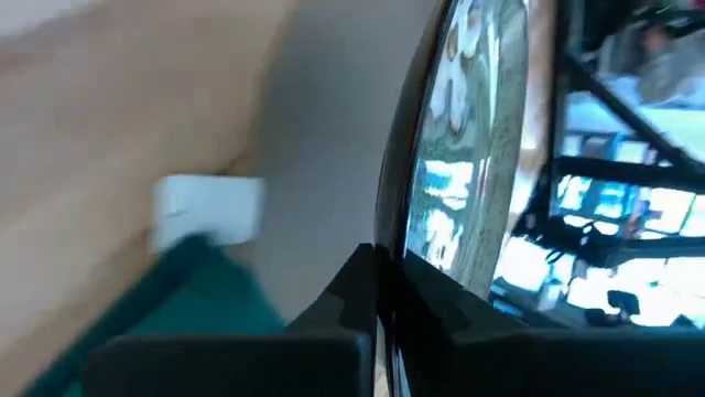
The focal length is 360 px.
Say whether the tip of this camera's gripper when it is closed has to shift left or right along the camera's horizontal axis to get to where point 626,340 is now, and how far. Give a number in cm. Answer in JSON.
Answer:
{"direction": "right", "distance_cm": 1.7}

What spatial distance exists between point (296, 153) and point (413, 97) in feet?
0.443

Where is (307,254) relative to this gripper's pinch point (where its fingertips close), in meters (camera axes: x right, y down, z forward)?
(-0.041, 0.015, 0.126)

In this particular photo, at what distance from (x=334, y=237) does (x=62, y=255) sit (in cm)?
15.4

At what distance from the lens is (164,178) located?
0.156 meters

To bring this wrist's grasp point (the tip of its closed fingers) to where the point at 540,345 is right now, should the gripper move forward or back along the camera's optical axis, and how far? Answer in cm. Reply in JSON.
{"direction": "back", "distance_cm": 7.5}

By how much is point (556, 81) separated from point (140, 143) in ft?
2.202

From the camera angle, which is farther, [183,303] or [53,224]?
[183,303]

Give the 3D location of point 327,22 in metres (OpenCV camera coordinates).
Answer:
(-0.016, -0.105, 0.208)

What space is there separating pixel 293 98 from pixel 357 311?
161mm

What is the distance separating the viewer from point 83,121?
0.423 feet

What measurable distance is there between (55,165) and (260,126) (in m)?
0.088

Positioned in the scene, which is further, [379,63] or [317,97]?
[379,63]

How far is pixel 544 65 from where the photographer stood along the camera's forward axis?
575 mm

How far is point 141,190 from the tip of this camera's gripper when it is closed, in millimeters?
110

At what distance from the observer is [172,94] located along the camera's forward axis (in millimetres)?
151

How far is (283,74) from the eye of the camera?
0.630ft

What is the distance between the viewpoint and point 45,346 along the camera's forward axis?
0.135 metres

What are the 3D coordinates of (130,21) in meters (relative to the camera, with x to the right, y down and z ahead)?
(-0.085, -0.068, 0.134)

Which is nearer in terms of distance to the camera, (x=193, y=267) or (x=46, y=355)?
(x=46, y=355)

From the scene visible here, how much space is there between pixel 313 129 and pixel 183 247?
0.099 m

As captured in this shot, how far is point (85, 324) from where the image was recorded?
0.143 m

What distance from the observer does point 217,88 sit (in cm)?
16.6

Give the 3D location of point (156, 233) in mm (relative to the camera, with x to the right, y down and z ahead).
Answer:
(-88, 14, 158)

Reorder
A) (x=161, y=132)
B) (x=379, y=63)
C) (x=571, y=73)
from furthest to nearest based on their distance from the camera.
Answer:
(x=571, y=73), (x=379, y=63), (x=161, y=132)

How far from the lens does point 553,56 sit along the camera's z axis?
1.943 ft

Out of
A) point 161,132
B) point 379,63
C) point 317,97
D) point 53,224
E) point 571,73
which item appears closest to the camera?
point 53,224
